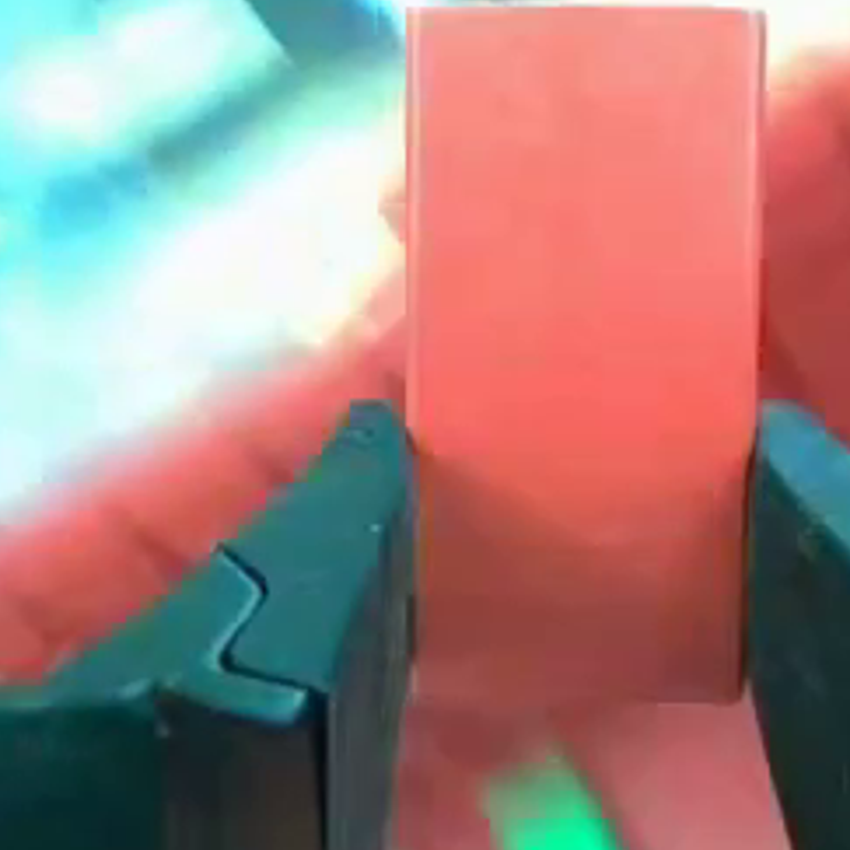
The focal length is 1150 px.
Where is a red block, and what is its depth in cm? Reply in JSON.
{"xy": [589, 344], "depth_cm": 9.6}
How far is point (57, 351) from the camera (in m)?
0.603
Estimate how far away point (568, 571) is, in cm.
9.7
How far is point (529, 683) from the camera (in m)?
0.098
